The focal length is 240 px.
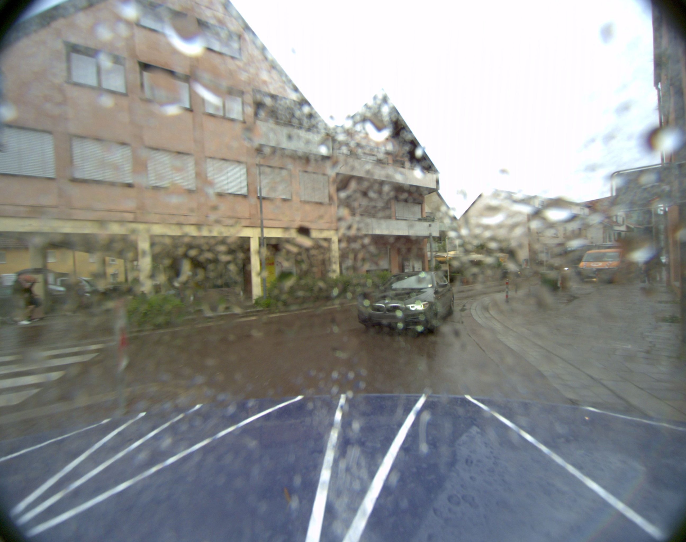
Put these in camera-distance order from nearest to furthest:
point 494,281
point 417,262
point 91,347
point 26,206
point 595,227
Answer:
point 91,347, point 26,206, point 417,262, point 494,281, point 595,227

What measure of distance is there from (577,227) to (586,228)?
9.08 ft

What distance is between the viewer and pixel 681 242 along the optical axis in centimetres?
359

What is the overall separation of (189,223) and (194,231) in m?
0.35

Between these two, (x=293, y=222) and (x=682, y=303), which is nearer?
(x=682, y=303)

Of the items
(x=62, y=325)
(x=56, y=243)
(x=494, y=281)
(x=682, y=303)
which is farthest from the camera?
(x=494, y=281)

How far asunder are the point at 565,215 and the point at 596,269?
15680 mm

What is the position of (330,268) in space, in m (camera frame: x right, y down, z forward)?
(-0.71, -0.28, 12.77)

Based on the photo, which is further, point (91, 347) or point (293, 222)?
point (293, 222)

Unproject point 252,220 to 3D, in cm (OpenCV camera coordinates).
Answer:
(-406, -237, 1070)

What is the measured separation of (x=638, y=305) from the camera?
875 cm

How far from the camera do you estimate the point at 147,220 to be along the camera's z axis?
9.06 m

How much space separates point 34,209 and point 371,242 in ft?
49.0

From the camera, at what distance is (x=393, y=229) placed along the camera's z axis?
51.9 ft

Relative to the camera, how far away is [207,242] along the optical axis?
1130 centimetres

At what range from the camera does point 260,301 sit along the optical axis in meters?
10.3

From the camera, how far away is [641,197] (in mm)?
3765

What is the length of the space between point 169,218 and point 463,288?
1800 centimetres

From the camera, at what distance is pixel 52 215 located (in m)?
7.92

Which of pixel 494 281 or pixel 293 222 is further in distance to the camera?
pixel 494 281

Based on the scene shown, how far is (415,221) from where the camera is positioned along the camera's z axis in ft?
61.7

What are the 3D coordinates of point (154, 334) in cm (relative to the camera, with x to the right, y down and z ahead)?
(-572, 184, 724)

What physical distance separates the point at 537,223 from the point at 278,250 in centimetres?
2894
